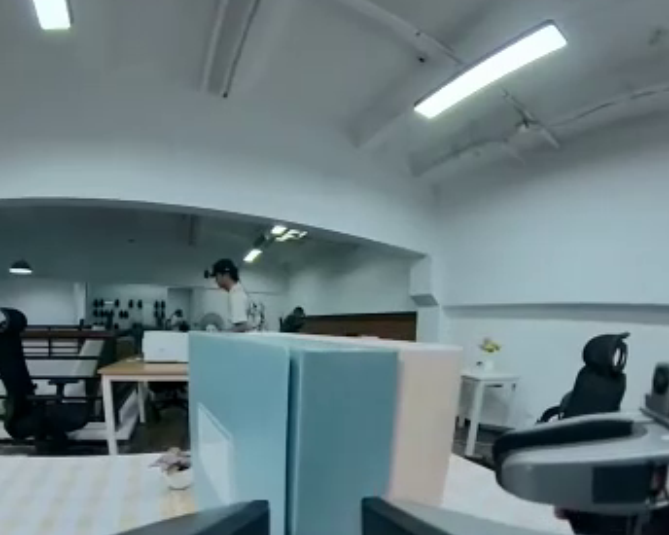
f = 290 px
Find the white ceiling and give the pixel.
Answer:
column 302, row 98
